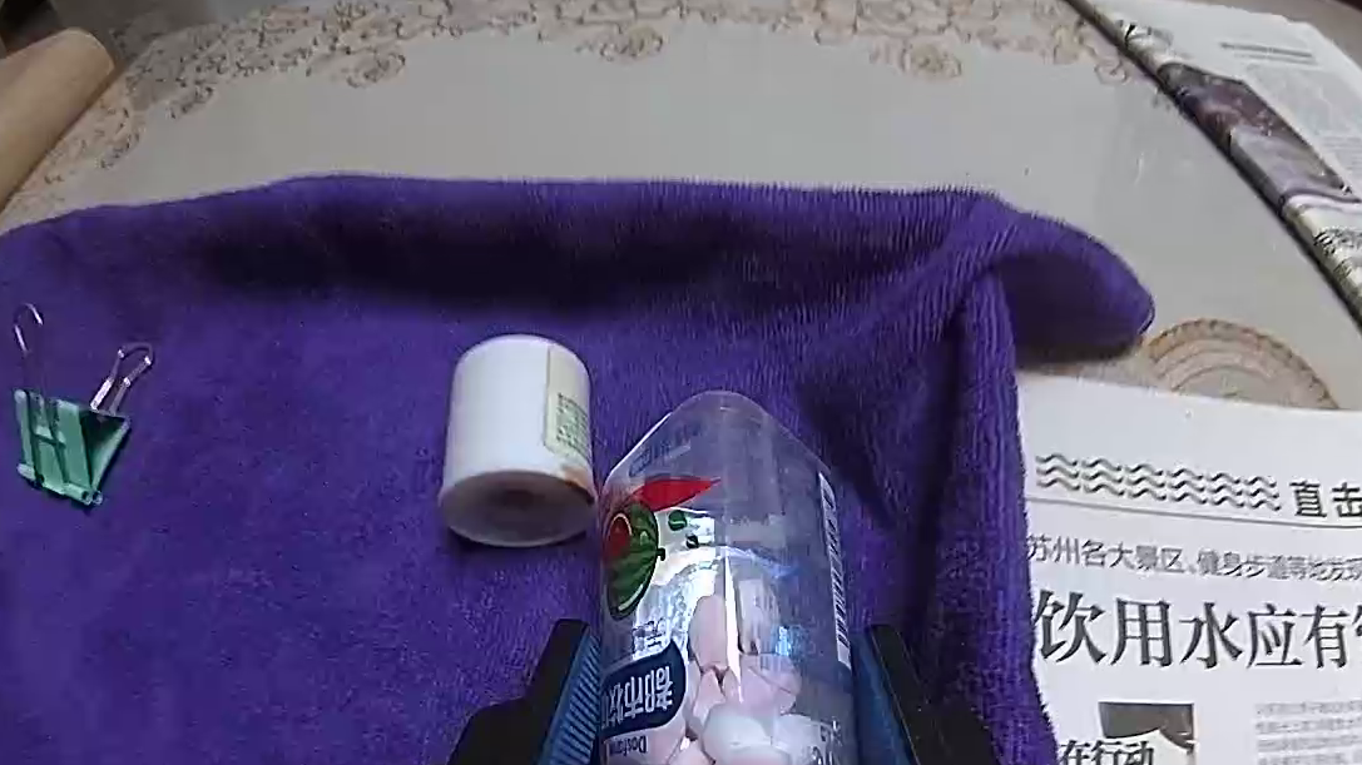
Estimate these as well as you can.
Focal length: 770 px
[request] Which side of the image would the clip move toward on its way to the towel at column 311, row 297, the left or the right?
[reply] right
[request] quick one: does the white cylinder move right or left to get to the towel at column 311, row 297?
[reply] left
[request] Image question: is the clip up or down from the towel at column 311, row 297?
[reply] down
